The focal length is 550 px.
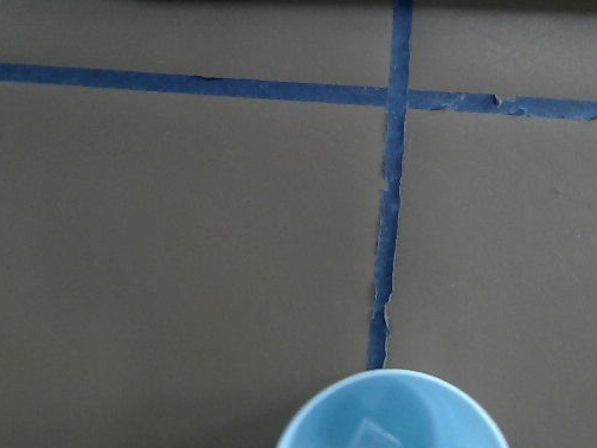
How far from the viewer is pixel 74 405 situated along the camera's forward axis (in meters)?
0.265

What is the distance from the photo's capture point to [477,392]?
24.7cm

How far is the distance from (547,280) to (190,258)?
0.171 meters

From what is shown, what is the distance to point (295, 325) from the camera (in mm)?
260

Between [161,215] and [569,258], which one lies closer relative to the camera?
[569,258]

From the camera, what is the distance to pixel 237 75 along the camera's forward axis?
28.1 centimetres

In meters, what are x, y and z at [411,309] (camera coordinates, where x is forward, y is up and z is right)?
(0.255, -0.040, 0.053)

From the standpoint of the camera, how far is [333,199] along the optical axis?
0.876ft

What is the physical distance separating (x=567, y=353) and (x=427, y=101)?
137mm

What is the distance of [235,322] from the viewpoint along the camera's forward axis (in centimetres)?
26.3

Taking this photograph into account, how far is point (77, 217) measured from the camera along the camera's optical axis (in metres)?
0.279

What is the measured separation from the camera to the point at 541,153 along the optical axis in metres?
0.260

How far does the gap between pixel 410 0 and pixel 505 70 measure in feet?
0.197

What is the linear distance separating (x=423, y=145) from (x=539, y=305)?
9.3 cm

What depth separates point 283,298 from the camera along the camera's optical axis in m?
0.262

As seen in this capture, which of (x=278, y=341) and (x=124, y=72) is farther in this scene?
(x=124, y=72)

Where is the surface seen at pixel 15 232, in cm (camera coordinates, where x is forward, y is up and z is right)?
(28.1, -0.4, -14.1)

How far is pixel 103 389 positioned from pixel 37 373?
3.4cm

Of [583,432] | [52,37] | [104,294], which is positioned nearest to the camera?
[583,432]

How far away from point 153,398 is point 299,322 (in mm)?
77

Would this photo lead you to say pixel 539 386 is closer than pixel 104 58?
Yes

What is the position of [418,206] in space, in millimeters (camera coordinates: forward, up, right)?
(262, 8, 58)

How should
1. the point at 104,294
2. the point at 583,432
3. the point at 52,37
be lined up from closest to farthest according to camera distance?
the point at 583,432
the point at 104,294
the point at 52,37
